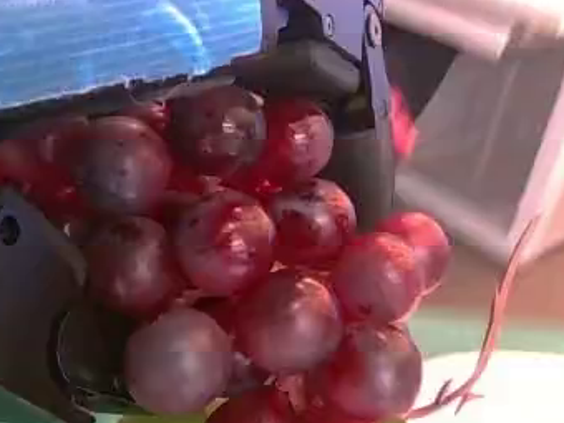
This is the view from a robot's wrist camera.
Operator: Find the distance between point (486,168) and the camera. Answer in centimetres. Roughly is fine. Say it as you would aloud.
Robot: one hundred sixty-two centimetres
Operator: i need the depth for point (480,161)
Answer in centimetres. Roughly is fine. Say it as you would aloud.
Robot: one hundred sixty-two centimetres
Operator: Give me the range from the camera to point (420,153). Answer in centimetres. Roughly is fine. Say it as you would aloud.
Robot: one hundred sixty-nine centimetres
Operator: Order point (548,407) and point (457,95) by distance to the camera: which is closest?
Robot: point (548,407)
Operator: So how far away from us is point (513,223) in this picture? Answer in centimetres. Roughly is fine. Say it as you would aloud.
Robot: one hundred sixty-three centimetres
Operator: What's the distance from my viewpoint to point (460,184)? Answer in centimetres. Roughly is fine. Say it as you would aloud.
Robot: one hundred sixty-seven centimetres
